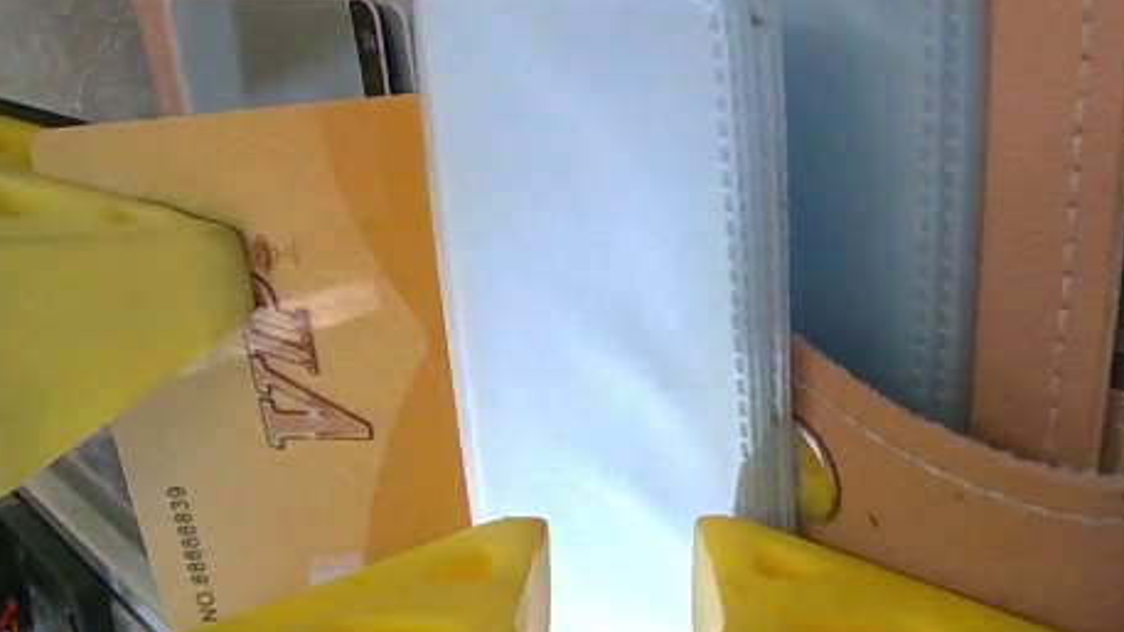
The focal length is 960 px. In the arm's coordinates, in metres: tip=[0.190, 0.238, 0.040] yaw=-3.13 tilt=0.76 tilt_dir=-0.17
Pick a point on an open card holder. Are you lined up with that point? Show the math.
Open card holder: at (1053, 114)
Where the gripper would land if it went straight down: (676, 527)
Offset right in the picture: about 0.026 m
Offset up in the picture: about 0.045 m
Picture right, in the arm's axes = (cos(yaw), sin(yaw)) = (cos(-3.13), sin(-3.13)) = (-1.000, -0.012)
Picture up, in the arm's axes = (-sin(yaw), cos(yaw)) = (0.012, -1.000)
Move = offset right * picture right + offset up * picture up = 0.026 * (-1.000, -0.012) + 0.045 * (0.012, -1.000) = (-0.025, -0.045) m
Goal = tip + move = (0.190, 0.238) + (-0.025, -0.045) = (0.165, 0.193) m
Length of the move = sqrt((-0.025)^2 + (-0.045)^2) = 0.051 m
Lined up (within 0.02 m)? 0.051 >= 0.02, so no
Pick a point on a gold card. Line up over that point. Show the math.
Gold card: at (293, 362)
Where the gripper would land if it went straight down: (676, 527)
Offset right in the picture: about -0.062 m
Offset up in the picture: about 0.001 m
Picture right, in the arm's axes = (cos(yaw), sin(yaw)) = (cos(-3.13), sin(-3.13)) = (-1.000, -0.012)
Picture up, in the arm's axes = (-sin(yaw), cos(yaw)) = (0.012, -1.000)
Move = offset right * picture right + offset up * picture up = -0.062 * (-1.000, -0.012) + 0.001 * (0.012, -1.000) = (0.062, 0.000) m
Goal = tip + move = (0.190, 0.238) + (0.062, 0.000) = (0.252, 0.238) m
Length of the move = sqrt(0.062^2 + 0.000^2) = 0.062 m
Lined up to begin with (within 0.02 m)? 0.062 >= 0.02, so no
